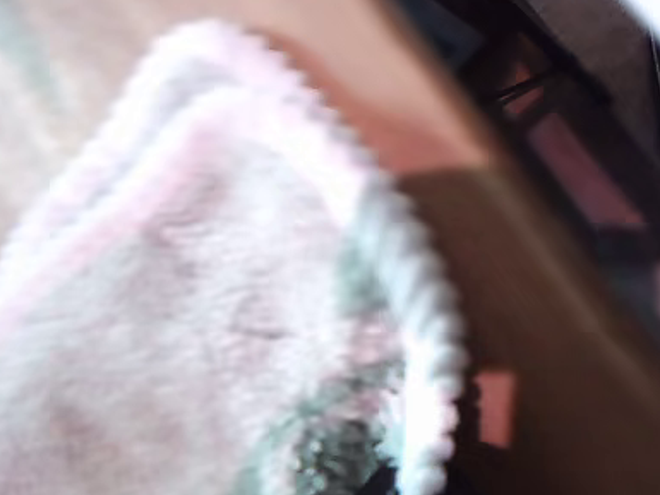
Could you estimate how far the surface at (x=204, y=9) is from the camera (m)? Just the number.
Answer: 0.175
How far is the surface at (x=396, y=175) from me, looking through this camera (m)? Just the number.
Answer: 0.148
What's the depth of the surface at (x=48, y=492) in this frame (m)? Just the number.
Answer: 0.178
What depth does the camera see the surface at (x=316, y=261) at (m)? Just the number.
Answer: 0.144
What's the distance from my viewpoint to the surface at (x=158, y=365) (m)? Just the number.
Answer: 0.160
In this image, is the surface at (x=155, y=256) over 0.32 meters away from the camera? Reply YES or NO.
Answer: NO
